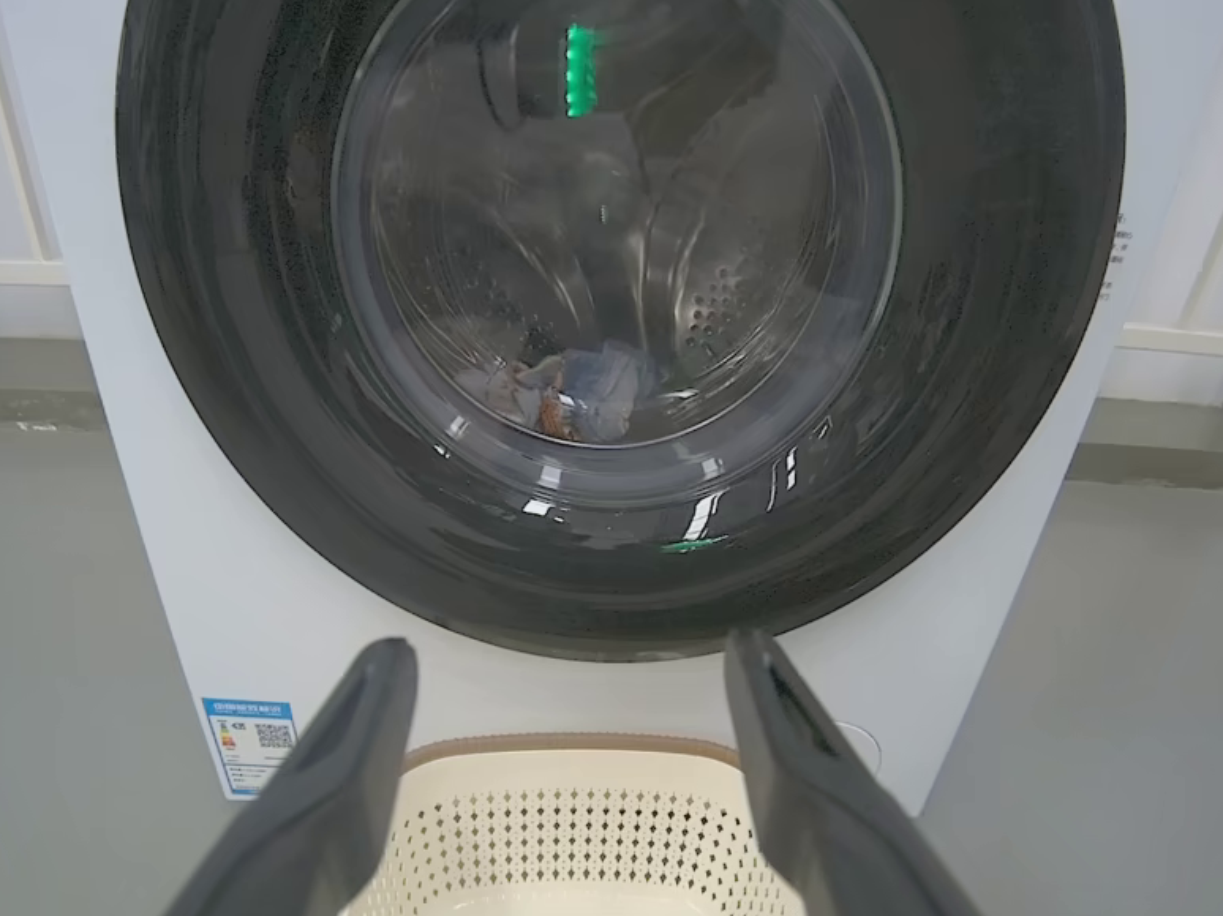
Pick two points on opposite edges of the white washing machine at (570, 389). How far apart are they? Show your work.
Actual size ≈ 57.7 cm
Edges: (100, 389), (1095, 389)
Size in the image = 1095 − 100 = 995 px
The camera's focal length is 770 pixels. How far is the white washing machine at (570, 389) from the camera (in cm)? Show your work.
Depth = focal length × actual size ÷ size in the image = 770 × 57.7 ÷ 995 = 44.7 cm
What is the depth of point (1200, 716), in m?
0.790
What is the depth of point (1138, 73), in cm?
35.9
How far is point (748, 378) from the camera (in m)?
0.452
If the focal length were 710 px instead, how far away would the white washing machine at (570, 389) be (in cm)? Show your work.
Depth = focal length × actual size ÷ size in the image = 710 × 57.7 ÷ 995 = 41.2 cm
